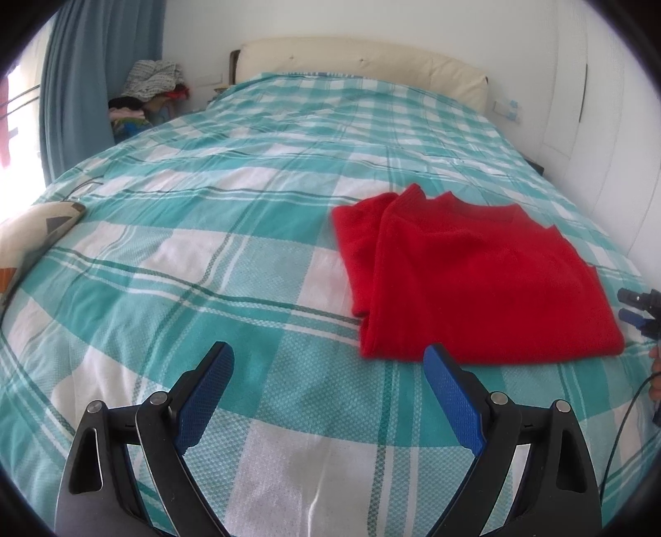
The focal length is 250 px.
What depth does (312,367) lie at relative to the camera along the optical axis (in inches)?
6.29

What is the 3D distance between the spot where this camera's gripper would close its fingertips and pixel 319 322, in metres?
0.059

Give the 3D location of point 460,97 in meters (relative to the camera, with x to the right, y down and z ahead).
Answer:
(0.818, -1.091, 1.127)

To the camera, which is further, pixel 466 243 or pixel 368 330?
pixel 466 243

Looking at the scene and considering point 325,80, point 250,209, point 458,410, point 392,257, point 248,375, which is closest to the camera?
point 458,410

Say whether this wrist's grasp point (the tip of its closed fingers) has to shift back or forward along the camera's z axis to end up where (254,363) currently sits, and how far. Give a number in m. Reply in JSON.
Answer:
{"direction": "forward", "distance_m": 0.027}

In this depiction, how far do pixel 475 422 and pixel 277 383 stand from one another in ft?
0.394

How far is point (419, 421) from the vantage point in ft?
0.442

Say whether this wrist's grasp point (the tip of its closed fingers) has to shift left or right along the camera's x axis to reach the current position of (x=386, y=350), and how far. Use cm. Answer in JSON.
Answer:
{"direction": "right", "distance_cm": 4.0}

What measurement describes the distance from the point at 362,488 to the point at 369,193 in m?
0.326

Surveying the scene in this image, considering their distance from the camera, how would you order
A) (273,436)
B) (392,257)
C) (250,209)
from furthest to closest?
(250,209), (392,257), (273,436)

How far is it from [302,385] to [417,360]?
0.082 m

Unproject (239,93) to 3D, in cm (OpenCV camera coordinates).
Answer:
(-51.6, -106.2, 115.9)

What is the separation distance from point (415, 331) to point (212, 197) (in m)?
0.301

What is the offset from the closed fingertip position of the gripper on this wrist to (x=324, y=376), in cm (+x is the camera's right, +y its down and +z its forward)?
(-0.2, 3.1, 2.5)

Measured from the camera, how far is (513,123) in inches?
49.91

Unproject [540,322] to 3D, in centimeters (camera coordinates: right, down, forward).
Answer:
(20.6, 4.6, 18.0)

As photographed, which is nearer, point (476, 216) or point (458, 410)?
point (458, 410)

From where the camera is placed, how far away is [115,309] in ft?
0.570

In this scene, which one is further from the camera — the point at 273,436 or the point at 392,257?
the point at 392,257

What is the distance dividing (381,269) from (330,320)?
61 millimetres

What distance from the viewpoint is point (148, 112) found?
1261mm

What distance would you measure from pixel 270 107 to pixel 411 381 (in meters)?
1.266

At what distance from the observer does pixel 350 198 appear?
0.317 metres

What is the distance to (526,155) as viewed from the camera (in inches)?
50.50

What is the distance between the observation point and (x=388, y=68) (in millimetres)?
1105

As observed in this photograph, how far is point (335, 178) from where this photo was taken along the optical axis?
1.191 feet
